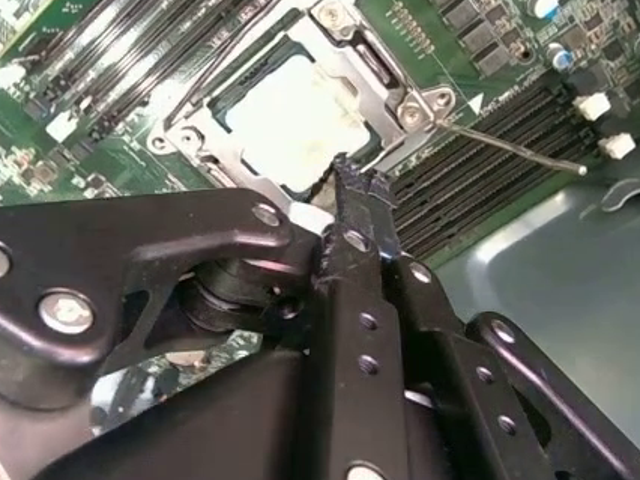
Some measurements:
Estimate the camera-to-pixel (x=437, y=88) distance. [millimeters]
219 millimeters.
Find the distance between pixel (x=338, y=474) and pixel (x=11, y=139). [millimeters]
214 millimeters.
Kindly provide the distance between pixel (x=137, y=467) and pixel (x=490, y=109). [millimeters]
198 millimeters.
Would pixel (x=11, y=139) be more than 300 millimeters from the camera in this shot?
No.
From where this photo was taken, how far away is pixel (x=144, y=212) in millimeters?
94 millimeters.
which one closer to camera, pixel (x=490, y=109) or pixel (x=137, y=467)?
Pixel (x=137, y=467).
